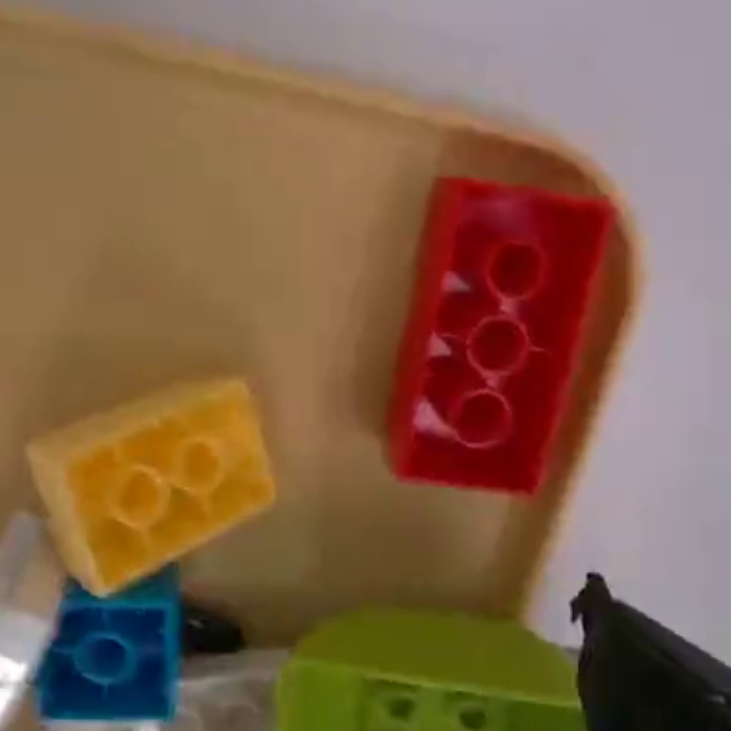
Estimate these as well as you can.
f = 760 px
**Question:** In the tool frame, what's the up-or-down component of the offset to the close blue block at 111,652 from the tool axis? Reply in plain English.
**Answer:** Shift 6.2cm down to line up.

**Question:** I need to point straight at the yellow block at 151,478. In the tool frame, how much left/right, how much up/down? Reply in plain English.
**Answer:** Move the gripper 2.3cm left and 2.1cm down.

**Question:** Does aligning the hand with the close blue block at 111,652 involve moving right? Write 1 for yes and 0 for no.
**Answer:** 0

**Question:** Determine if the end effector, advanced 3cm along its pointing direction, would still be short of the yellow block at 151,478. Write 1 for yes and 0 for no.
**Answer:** 1

